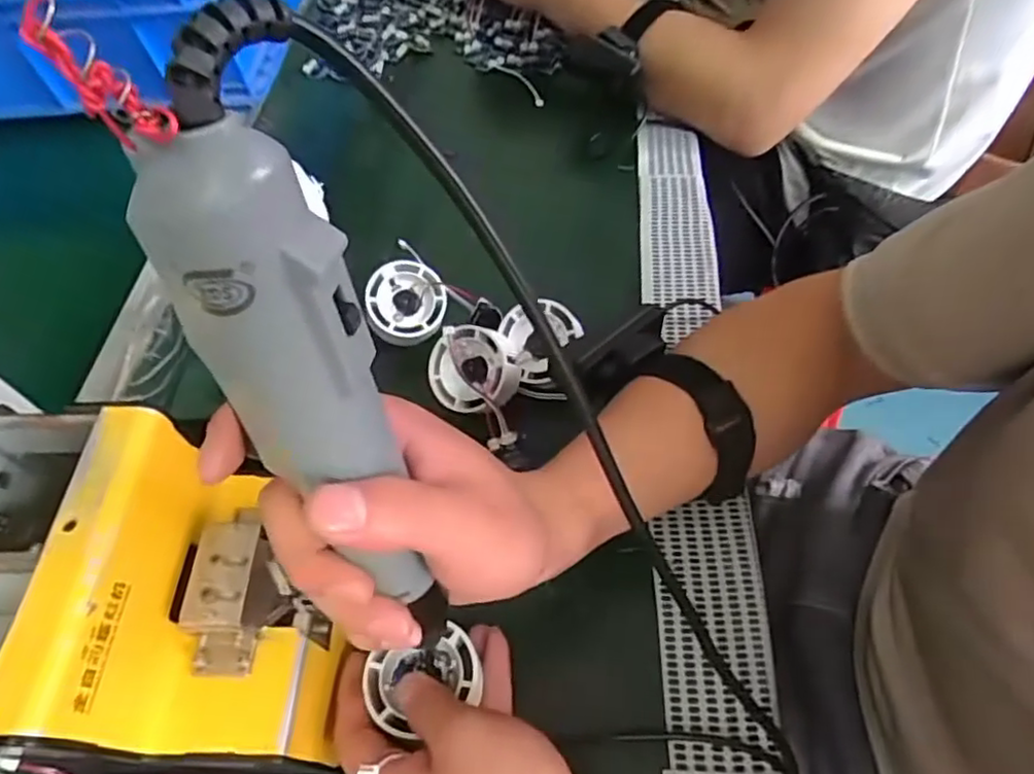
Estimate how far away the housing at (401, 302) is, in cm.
45.5
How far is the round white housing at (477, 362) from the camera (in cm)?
41.5
